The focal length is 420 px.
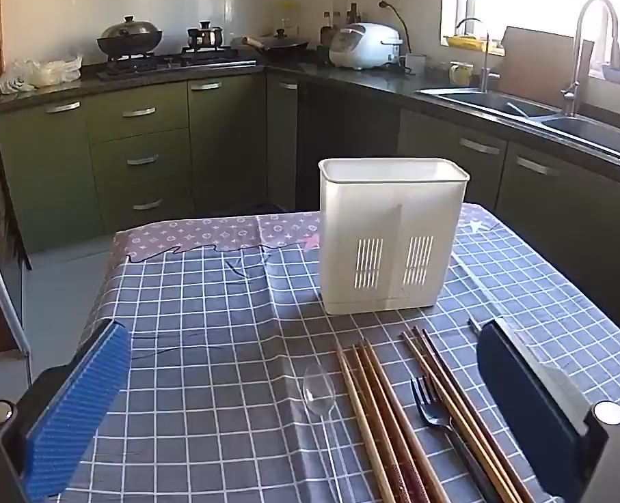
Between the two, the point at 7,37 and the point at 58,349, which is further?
the point at 7,37

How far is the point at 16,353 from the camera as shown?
1197 mm

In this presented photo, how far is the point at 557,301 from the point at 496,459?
0.260 metres

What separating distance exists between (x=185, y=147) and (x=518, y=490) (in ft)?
5.987

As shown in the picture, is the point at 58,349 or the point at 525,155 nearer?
the point at 525,155

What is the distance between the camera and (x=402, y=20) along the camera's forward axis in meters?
1.724

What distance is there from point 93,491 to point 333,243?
11.95 inches

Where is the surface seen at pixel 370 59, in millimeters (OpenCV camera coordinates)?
(265, -817, 1657)

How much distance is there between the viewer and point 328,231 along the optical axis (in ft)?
1.291

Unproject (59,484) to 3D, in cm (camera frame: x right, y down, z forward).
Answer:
(-5.3, 5.2, 6.9)

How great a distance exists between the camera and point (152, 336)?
1.328 feet

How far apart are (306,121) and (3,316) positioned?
1.385 meters

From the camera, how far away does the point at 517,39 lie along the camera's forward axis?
1299mm

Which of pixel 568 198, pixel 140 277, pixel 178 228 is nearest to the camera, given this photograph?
pixel 140 277

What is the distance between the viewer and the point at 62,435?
7.4cm

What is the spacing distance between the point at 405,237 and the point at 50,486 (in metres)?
0.373

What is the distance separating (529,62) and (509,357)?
1.568m

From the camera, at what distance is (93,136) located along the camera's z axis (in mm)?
1538

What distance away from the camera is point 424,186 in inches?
14.68

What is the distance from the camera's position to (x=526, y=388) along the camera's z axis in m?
0.081

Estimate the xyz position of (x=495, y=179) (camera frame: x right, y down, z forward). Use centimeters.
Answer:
(48.8, -17.9, 101.5)

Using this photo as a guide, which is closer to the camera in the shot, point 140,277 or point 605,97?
point 140,277

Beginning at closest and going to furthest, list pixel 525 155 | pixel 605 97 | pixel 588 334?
pixel 588 334, pixel 525 155, pixel 605 97
